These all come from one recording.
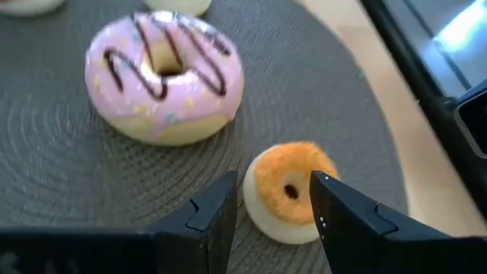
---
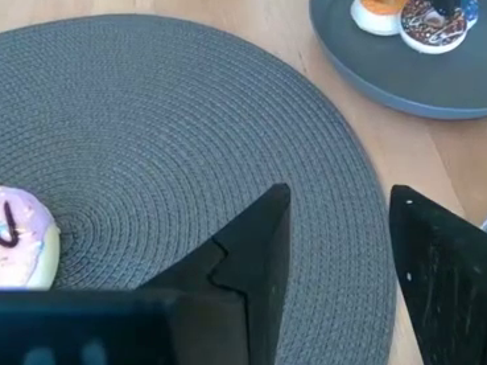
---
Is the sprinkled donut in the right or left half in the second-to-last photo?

left

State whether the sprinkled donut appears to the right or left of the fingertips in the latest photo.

right

